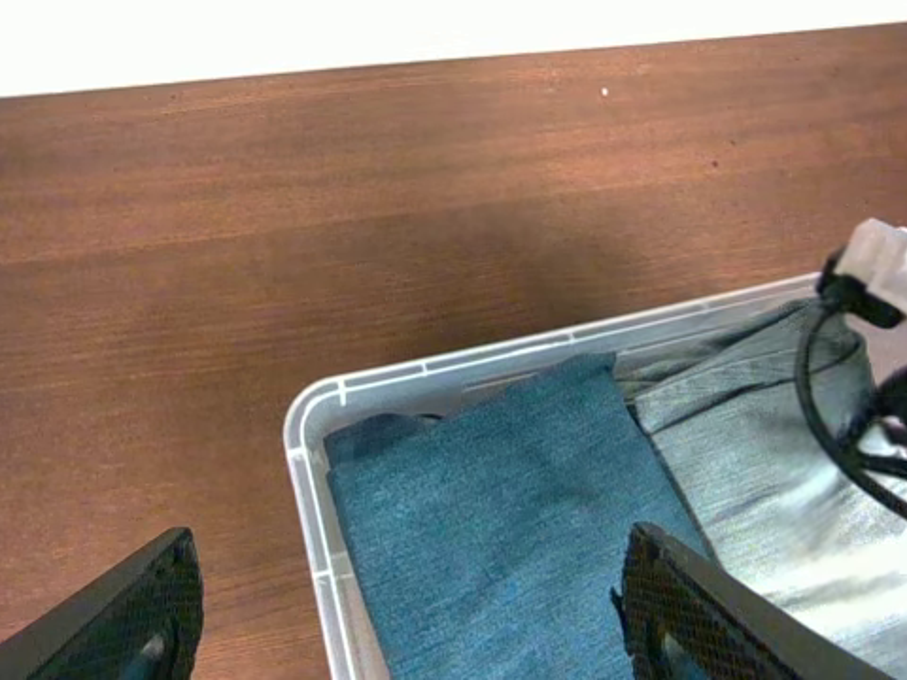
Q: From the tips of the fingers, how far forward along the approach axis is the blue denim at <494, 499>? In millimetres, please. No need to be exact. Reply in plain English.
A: Projected onto the approach axis, the distance from the fingertips to the blue denim at <494, 499> comes to 173 mm.
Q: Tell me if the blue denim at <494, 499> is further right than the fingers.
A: Yes
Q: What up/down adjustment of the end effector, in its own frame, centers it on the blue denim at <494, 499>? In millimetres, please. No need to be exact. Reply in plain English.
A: The up/down offset of the blue denim at <494, 499> from the tool axis, in the gripper's own frame, is 136 mm down.
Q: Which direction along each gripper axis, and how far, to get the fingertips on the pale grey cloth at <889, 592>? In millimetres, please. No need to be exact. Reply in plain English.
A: For the jaws to reach the pale grey cloth at <889, 592>, they need to travel 256 mm right, 195 mm down and 166 mm forward.
